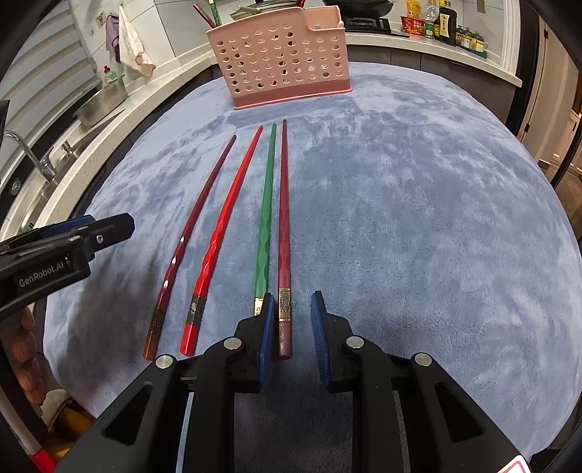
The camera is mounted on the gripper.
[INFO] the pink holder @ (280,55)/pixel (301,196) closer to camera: pixel (301,196)
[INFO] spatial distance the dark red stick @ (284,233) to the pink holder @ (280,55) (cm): 26.0
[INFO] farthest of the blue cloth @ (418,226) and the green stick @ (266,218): green stick
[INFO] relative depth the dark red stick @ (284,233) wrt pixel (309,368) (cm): 4.5
